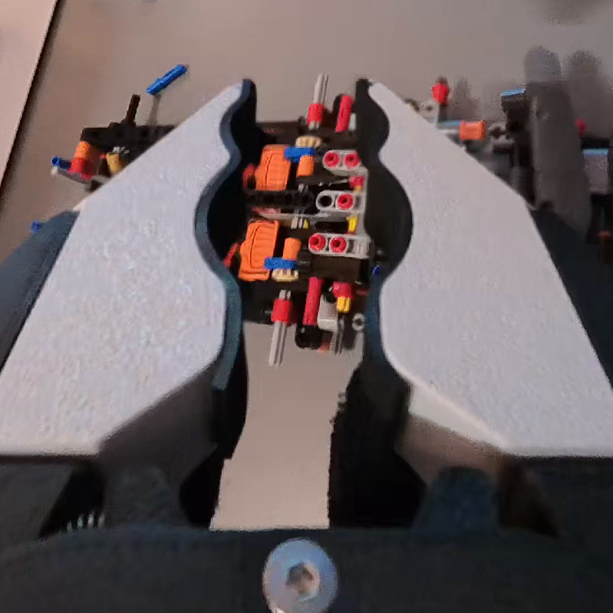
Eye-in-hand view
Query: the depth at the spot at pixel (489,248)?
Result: Roughly 88 millimeters.
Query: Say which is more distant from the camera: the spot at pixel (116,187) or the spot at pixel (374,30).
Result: The spot at pixel (374,30) is deeper.
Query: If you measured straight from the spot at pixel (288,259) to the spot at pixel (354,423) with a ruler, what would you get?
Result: Around 63 millimeters, point to point.
